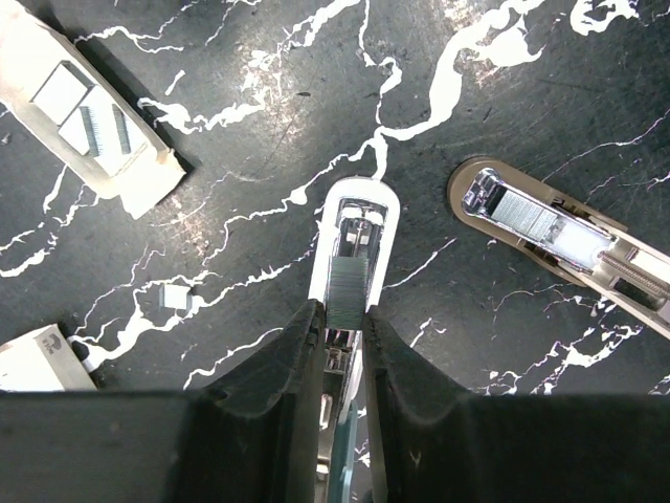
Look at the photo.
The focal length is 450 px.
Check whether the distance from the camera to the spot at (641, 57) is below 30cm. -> yes
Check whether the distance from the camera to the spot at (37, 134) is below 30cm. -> yes
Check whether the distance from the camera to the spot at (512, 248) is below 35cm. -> yes
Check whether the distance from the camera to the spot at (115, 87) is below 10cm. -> no
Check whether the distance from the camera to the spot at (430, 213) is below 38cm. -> yes
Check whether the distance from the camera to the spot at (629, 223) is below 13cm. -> no
